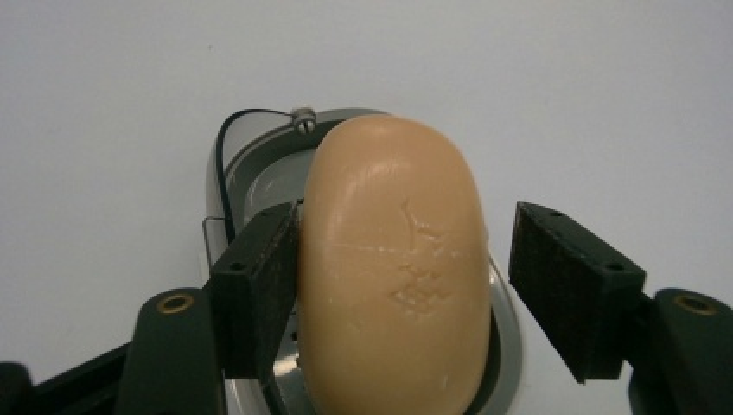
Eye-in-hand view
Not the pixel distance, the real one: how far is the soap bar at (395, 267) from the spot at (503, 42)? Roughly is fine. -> Roughly 0.23 meters.
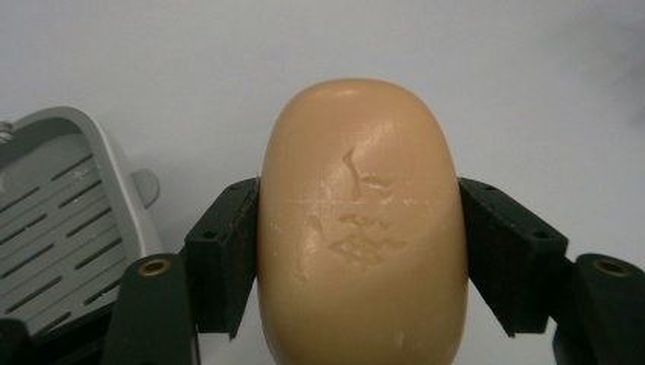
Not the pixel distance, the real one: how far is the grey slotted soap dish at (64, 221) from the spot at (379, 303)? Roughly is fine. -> Roughly 0.15 meters.
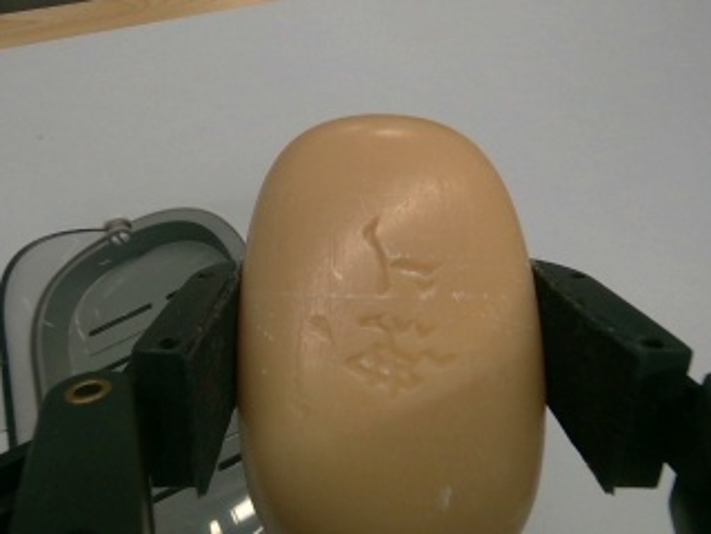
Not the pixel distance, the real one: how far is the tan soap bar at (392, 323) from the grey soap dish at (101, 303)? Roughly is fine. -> Roughly 0.14 meters.
